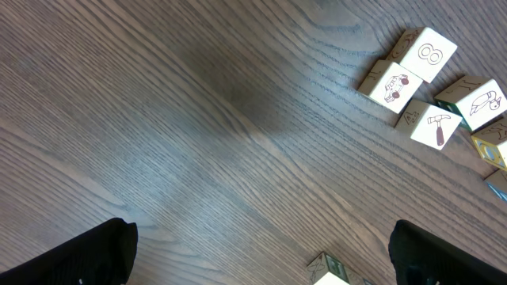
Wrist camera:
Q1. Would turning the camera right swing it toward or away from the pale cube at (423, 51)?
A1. toward

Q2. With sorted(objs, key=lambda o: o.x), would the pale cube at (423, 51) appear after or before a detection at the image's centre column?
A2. after

